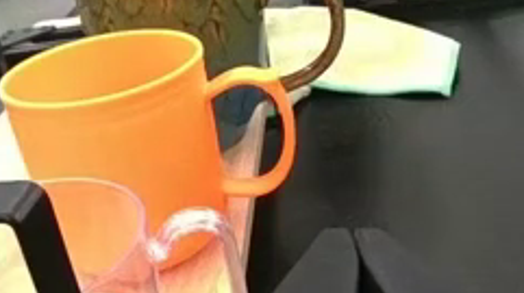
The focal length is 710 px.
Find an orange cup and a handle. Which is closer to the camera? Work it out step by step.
Orange cup: at (114, 135), depth ≈ 26.5 cm
Handle: at (238, 187), depth ≈ 31.5 cm
Depths: 26.5 < 31.5
Answer: orange cup
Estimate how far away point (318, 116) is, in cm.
53.0
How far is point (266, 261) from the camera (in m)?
0.38
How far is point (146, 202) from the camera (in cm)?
28.2
